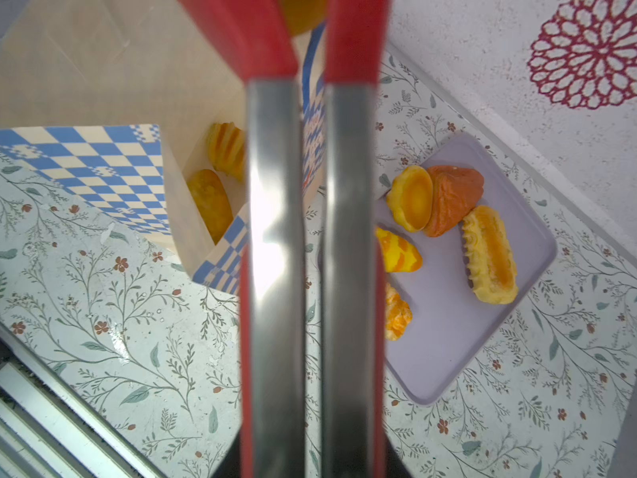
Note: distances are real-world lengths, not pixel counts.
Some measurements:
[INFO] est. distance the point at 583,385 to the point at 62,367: 77.1 cm
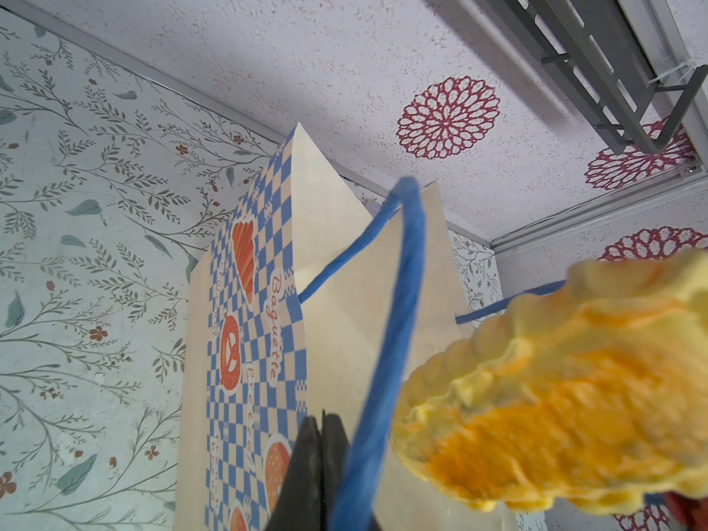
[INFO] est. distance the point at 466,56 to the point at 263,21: 29.3 cm
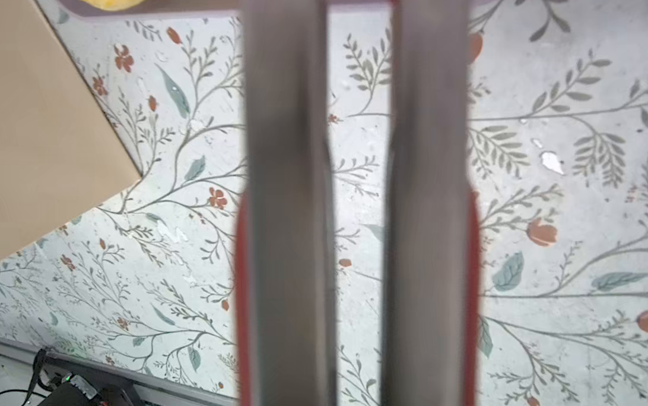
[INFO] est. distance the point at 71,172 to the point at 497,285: 25.7 cm
